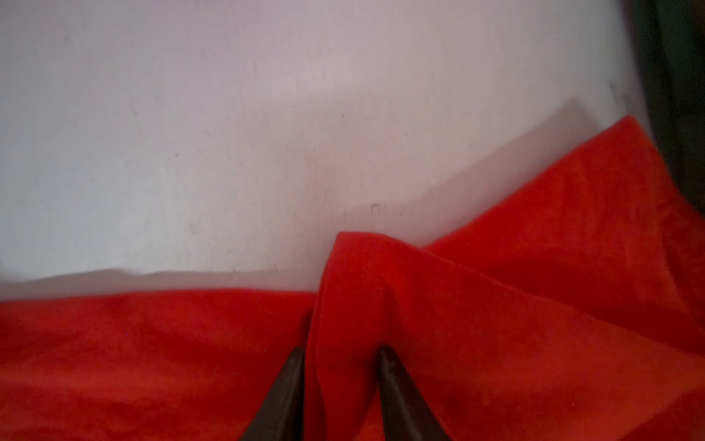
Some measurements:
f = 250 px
From the red t-shirt located at (354, 290), how far is point (618, 303) (inches)? Format: JSON
=> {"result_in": 3.9}
So is point (245, 390) further from the camera than 2 in, would you say? Format: JSON
=> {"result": true}
What depth would a depth sensor at the camera report for the red t-shirt located at (354, 290) (inches)? Format: JSON
=> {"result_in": 3.6}
So how far away from us is point (164, 187) in this picture (inches)? Format: JSON
=> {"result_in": 4.1}
